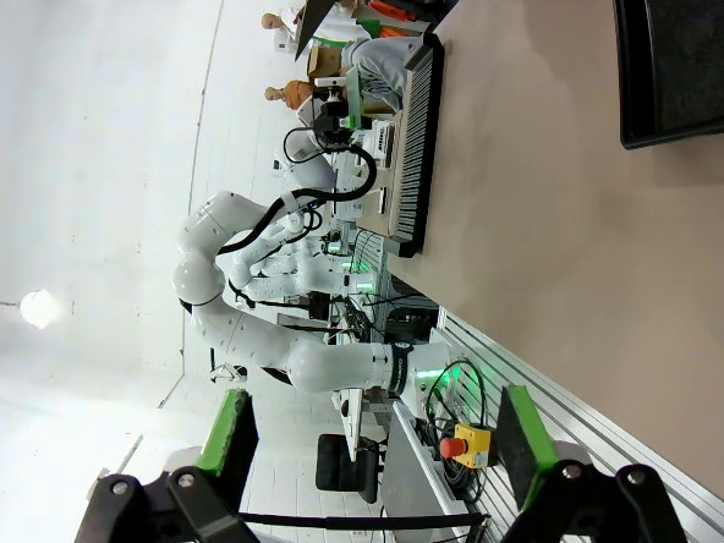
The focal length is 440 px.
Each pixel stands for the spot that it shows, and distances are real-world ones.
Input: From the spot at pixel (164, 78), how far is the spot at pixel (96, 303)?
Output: Roughly 305.7 cm.
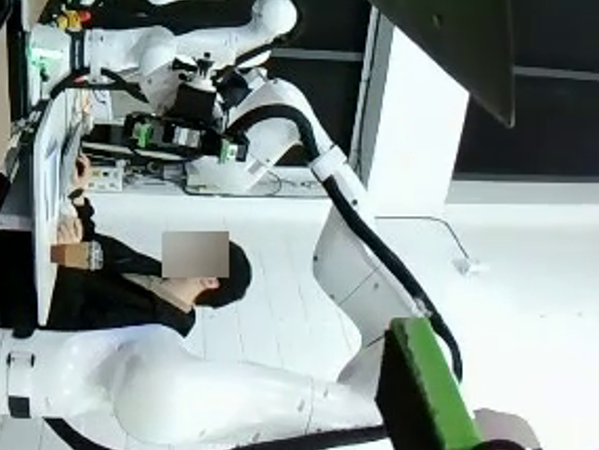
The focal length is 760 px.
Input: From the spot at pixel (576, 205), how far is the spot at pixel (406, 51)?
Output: Roughly 209.1 cm.
